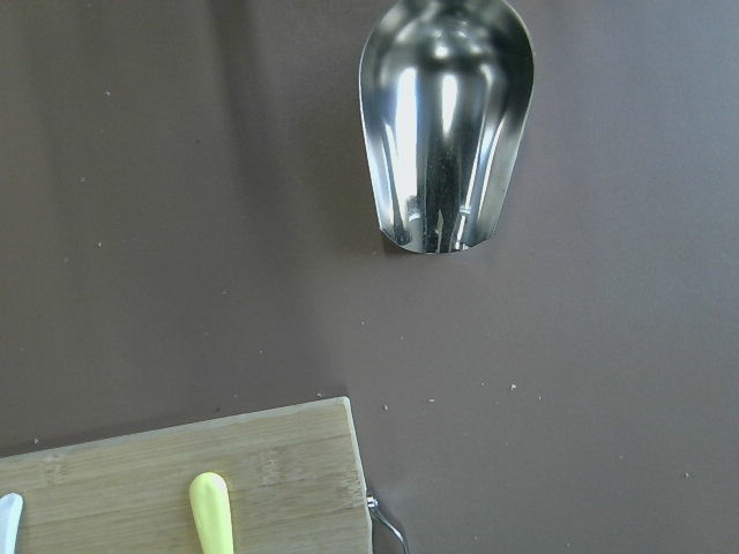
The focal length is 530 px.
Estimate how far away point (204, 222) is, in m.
0.339
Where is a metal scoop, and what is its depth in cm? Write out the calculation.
Location: (446, 128)
Opposite edges: (363, 126), (524, 126)
Span in the image = 524 - 363 = 161 px
Physical span: about 9.2 cm
Depth = focal length * physical span / span in the image = 530 * 9.2 / 161 = 30.3 cm
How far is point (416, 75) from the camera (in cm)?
30.7
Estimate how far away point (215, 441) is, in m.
0.325
